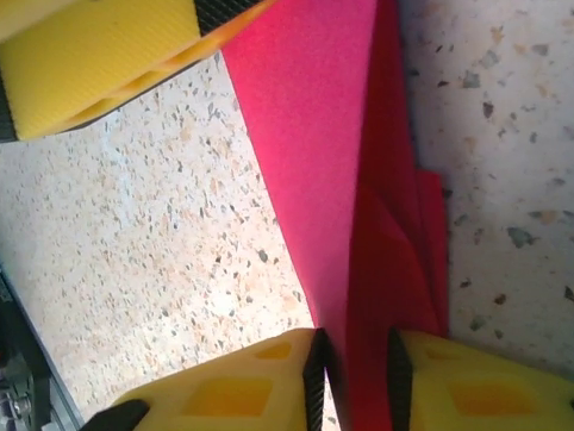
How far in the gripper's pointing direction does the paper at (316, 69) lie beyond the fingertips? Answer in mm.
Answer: I'd say 17 millimetres.
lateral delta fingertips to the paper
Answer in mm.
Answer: About 8 millimetres to the left.
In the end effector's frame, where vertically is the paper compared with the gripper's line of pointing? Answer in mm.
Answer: Just 52 millimetres up.
